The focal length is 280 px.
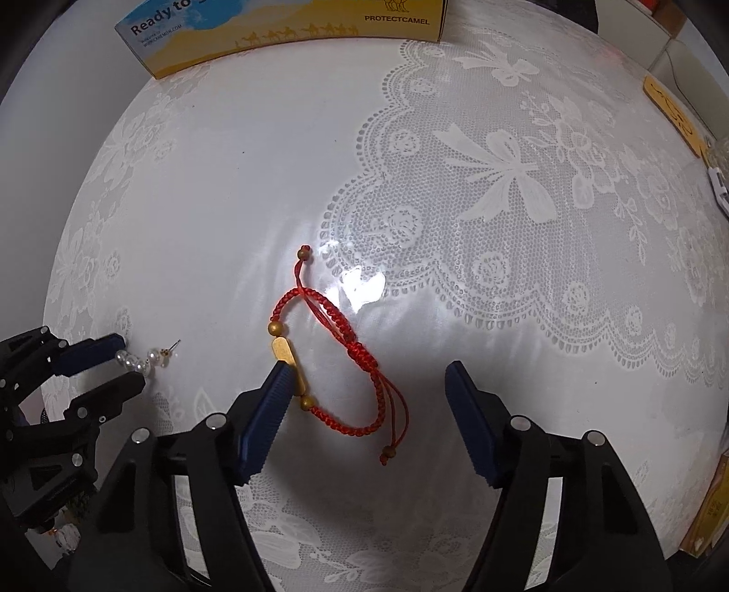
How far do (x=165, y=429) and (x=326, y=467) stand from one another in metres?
0.107

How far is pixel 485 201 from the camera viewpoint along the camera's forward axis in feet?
0.450

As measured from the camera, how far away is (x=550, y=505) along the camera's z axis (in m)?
0.106

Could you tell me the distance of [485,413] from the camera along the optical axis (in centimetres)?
7.8

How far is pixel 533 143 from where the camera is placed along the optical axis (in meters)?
0.143

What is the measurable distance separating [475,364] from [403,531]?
3.94 inches

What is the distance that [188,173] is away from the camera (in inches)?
6.04

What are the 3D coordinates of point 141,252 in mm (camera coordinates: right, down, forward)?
(-162, -31, 146)

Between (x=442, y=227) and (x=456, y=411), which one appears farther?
(x=442, y=227)

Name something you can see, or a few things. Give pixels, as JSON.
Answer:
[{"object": "red braided cord bracelet", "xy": [337, 360]}, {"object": "lace-covered desk", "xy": [501, 205]}]

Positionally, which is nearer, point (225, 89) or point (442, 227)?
point (442, 227)

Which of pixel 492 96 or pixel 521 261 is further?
pixel 492 96

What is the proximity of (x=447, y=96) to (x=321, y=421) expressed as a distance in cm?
21.3

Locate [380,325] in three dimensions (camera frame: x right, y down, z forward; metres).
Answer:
(0.004, 0.013, 0.130)

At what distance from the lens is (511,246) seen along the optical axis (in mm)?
133

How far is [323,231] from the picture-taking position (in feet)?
0.456

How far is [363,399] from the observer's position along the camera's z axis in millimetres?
125

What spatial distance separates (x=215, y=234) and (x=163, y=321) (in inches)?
2.49
